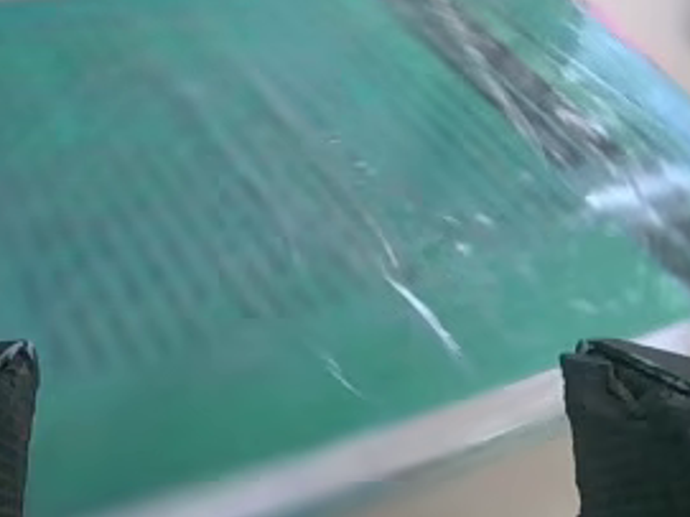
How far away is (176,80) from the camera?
305 mm

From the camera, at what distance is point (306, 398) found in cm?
22.2

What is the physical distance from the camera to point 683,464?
0.256 ft

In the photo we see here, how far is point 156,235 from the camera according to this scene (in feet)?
0.827

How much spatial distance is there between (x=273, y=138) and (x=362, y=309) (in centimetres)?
6.9

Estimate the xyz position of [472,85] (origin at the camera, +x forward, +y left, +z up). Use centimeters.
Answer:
(32.3, -3.9, 5.4)

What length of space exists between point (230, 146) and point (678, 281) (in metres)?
0.123

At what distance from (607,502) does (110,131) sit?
0.216m

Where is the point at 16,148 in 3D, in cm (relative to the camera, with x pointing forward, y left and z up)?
(27.1, 9.2, 3.1)

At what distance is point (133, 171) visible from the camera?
0.269 meters

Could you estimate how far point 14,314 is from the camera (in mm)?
230

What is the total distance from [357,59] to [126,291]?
12.8 centimetres

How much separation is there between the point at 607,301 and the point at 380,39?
13.1 cm

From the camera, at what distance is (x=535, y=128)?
0.308 meters

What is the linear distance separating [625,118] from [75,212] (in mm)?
169

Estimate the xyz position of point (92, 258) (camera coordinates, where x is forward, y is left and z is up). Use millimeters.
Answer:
(244, 63, 0)

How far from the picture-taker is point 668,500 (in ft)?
0.263

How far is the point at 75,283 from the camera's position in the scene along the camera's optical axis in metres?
0.237
